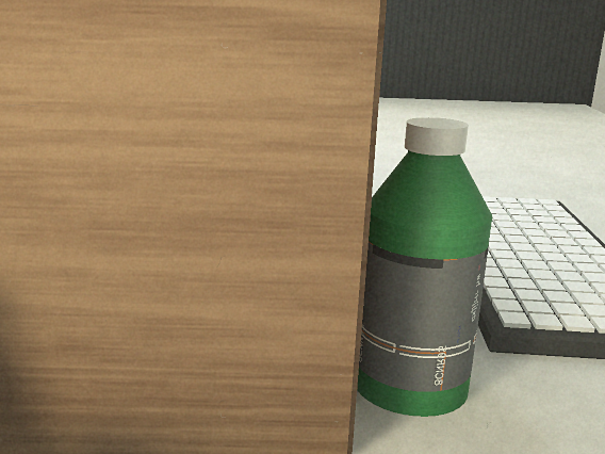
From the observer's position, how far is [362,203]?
294 mm

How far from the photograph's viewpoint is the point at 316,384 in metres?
0.32

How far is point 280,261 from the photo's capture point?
30.1cm

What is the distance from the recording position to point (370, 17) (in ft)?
0.89

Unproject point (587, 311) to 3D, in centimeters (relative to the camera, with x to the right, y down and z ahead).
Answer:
(18.3, 5.5, 46.9)

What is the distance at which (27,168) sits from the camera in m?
0.28

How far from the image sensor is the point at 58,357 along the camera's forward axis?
31.0 cm

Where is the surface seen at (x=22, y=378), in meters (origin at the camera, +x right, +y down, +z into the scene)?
(-0.127, 0.069, 0.313)

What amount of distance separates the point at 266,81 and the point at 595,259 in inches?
14.96

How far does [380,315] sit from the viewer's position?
367 mm

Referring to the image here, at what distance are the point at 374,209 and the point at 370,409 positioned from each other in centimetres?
10.7

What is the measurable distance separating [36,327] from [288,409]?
0.390ft

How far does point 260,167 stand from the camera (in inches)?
11.29

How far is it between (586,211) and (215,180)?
0.55 meters

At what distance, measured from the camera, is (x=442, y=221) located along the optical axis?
0.34m

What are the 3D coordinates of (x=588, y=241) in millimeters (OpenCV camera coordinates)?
(234, 12, 599)
